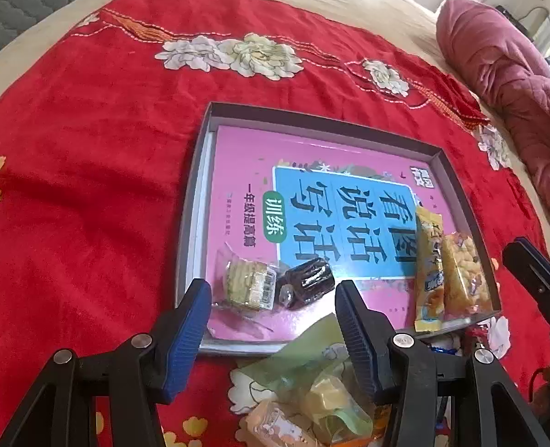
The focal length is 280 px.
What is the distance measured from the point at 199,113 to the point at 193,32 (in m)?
0.200

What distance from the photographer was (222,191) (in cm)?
24.1

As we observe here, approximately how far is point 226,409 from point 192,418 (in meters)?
0.024

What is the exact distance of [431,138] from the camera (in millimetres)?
373

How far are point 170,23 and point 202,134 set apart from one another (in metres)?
0.294

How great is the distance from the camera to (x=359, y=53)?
0.436 m

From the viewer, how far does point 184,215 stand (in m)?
0.189

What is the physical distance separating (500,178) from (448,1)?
55.7 centimetres

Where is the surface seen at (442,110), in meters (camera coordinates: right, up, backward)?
(0.304, 0.201, -0.420)

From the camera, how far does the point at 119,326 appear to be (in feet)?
0.507

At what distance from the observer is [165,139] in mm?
246

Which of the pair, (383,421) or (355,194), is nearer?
(383,421)

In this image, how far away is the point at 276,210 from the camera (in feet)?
0.804

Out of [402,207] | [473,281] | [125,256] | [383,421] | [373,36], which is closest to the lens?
[383,421]

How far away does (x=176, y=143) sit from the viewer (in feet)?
0.816

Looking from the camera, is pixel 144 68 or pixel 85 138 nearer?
pixel 85 138

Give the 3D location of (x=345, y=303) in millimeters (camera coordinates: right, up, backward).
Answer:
(26, -30, -101)

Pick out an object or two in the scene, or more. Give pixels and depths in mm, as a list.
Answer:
- dark wrapped snack (308, 279): 194 mm
- red floral blanket (75, 196): 193 mm
- shallow grey tray (327, 123): 288 mm
- pale wrapped biscuit (246, 281): 182 mm
- pink book (245, 183): 251 mm
